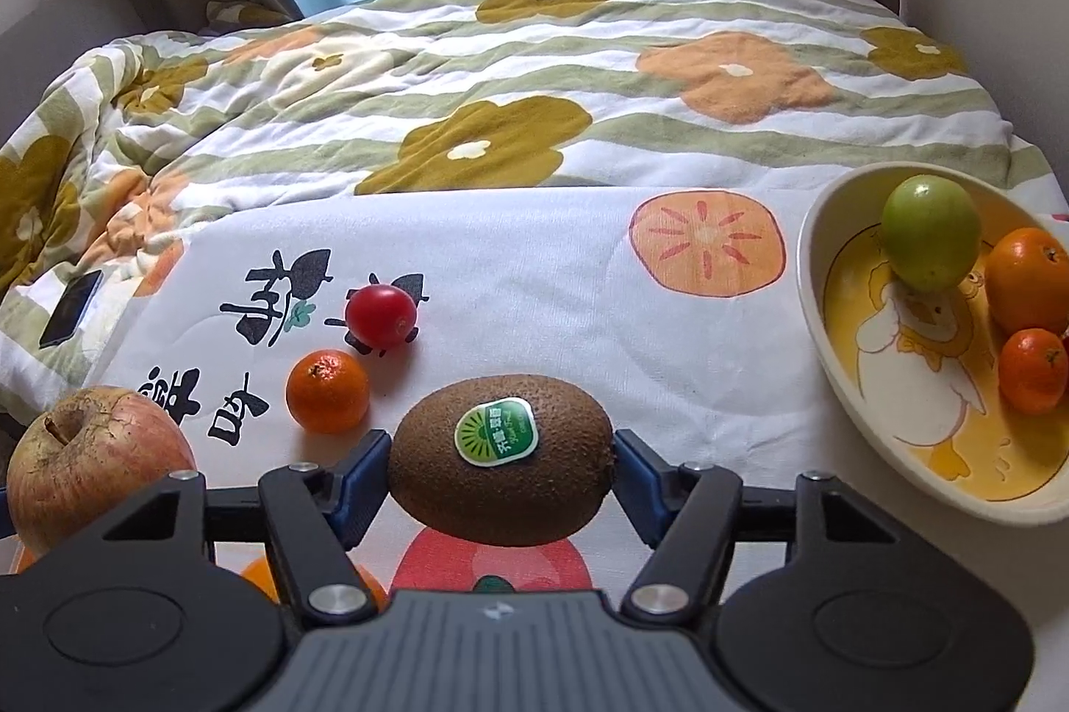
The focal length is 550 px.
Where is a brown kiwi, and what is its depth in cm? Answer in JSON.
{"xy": [501, 483], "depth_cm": 11.3}
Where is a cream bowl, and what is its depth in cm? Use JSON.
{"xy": [812, 300], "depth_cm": 18.5}
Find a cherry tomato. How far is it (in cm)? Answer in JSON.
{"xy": [382, 316], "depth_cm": 24.2}
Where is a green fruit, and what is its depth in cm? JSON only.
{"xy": [931, 231], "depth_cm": 18.1}
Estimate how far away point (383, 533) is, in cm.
19.7
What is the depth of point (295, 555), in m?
0.07
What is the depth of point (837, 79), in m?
0.64
